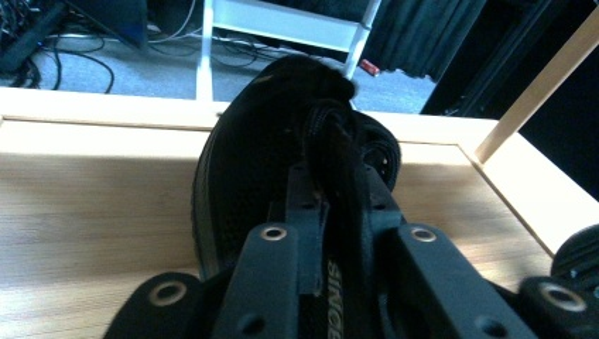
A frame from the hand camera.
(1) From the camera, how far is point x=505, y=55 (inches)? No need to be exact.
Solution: ~46 inches
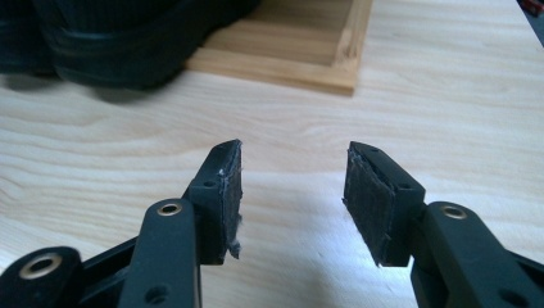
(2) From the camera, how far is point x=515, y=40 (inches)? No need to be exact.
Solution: ~10 inches
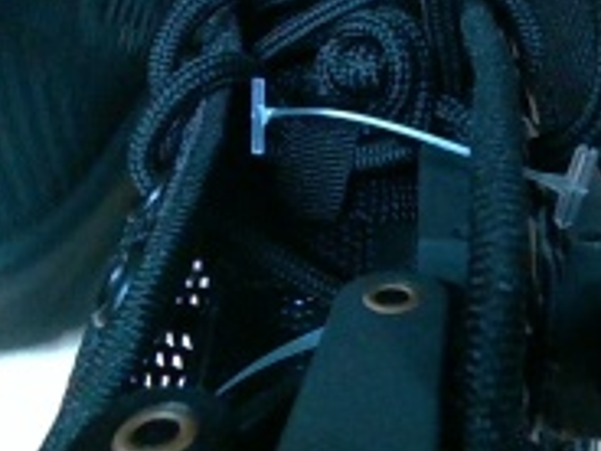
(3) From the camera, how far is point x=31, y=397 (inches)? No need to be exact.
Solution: ~9 inches
